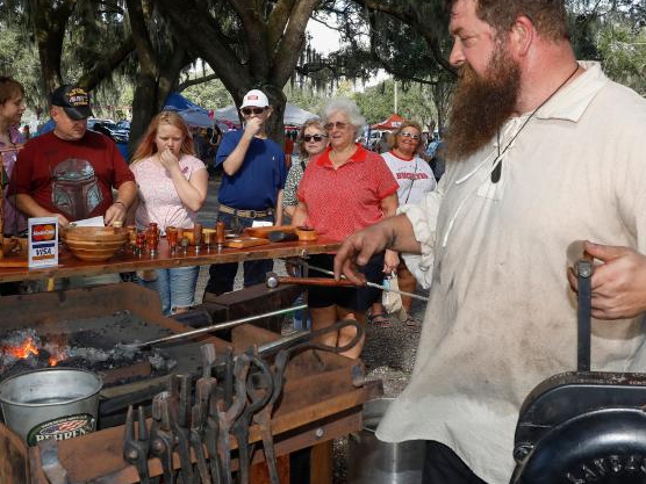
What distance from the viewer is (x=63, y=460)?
5.16ft

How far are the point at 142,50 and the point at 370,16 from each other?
19.5 ft

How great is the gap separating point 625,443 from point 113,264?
3170 mm

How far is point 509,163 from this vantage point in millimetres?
1803

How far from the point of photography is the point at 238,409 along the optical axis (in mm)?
1793

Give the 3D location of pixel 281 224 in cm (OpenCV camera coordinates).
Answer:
(-33, -14, 597)

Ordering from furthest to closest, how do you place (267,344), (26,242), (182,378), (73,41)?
1. (73,41)
2. (26,242)
3. (267,344)
4. (182,378)

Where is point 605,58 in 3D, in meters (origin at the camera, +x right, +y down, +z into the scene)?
(11.84, -7.71, 32.04)

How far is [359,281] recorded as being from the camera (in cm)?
239

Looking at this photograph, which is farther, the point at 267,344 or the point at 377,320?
the point at 377,320

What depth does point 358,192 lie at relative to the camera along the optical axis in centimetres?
516

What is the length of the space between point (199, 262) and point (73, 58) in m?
19.1

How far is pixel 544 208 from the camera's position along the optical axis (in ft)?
5.59

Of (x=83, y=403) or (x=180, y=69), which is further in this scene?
(x=180, y=69)

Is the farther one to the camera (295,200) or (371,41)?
(371,41)

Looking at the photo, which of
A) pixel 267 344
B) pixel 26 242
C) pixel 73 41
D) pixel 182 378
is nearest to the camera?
pixel 182 378

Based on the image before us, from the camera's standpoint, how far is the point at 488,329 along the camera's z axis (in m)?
1.79

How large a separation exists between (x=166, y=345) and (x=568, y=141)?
1755 mm

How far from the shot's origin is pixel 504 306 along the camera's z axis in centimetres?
176

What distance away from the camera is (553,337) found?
172 cm

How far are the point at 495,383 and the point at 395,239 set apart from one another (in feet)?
1.96

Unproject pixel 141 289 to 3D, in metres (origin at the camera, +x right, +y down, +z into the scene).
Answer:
(-0.82, 0.22, 3.32)

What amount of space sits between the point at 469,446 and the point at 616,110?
0.85 metres
